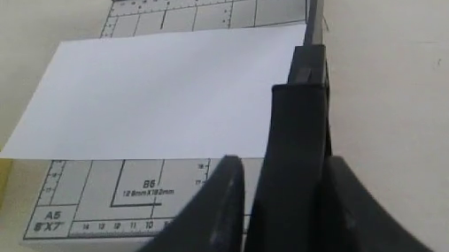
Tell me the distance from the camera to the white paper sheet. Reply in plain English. Its depth is about 30.0cm.
